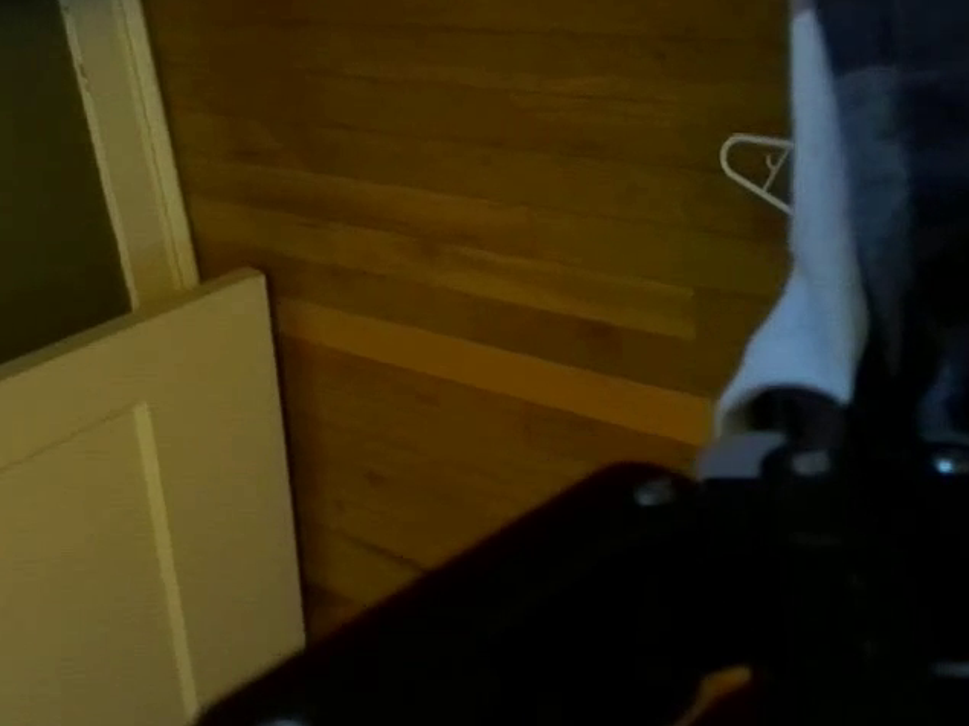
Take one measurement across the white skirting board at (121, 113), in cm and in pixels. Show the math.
Actual size ≈ 10.5 cm
Endpoints: (89, 121), (162, 104)
Size in pixels = √((162 − 89)² + (121 − 104)²) = 75 px
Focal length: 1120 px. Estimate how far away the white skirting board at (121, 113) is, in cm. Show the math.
Distance = focal length × actual size ÷ size in pixels = 1120 × 10.5 ÷ 75 = 156.8 cm
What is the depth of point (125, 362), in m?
1.493
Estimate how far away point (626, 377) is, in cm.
133.6
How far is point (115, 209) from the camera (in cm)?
165.8
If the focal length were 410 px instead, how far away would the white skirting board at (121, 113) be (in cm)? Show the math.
Distance = focal length × actual size ÷ size in pixels = 410 × 10.5 ÷ 75 = 57.4 cm
